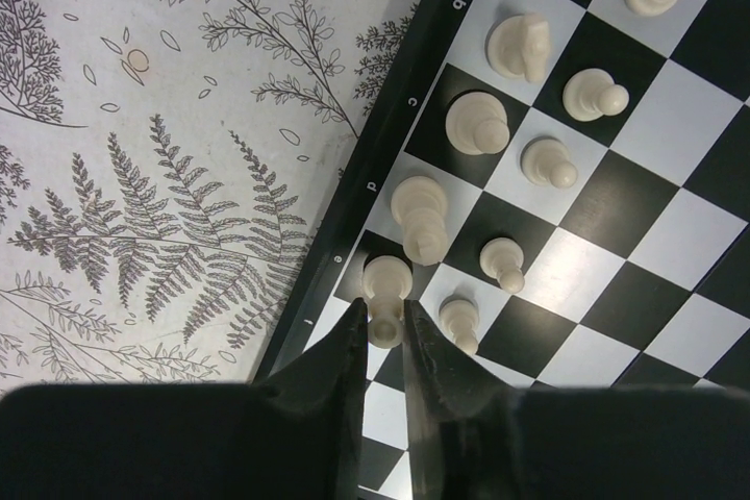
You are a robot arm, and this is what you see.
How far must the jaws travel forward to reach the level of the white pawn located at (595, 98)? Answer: about 3.8 centimetres
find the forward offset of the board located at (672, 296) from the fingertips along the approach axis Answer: about 1.9 centimetres
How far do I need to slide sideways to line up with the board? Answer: right: 11.2 centimetres
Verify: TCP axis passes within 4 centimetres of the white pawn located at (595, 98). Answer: no
